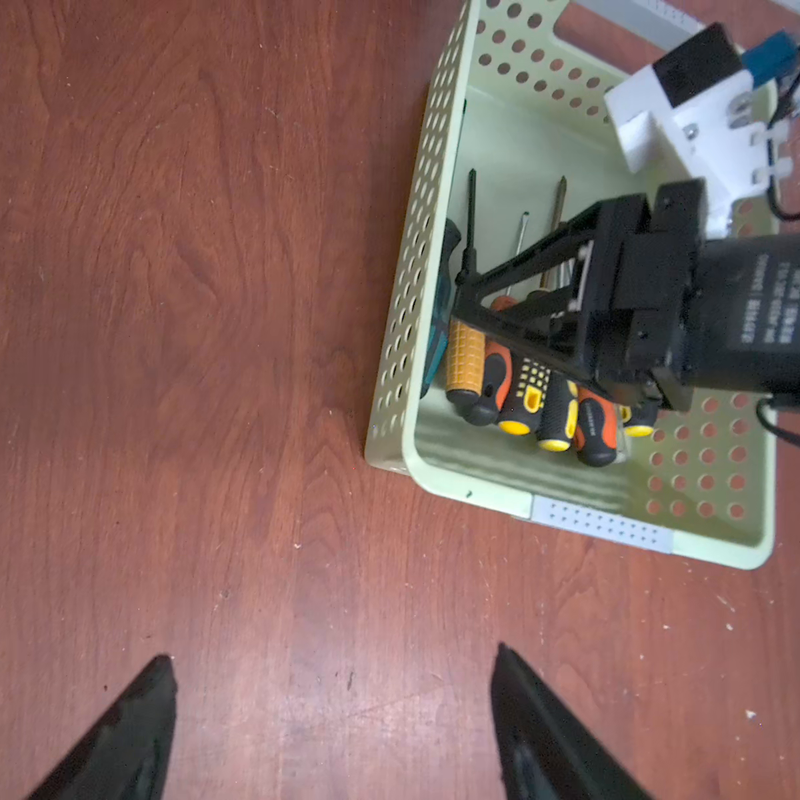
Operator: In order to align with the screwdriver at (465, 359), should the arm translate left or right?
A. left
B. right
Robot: B
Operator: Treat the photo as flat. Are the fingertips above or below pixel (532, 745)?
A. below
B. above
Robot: B
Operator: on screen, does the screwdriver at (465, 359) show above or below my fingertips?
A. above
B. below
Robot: A
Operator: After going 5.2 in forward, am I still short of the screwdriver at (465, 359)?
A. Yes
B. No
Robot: A
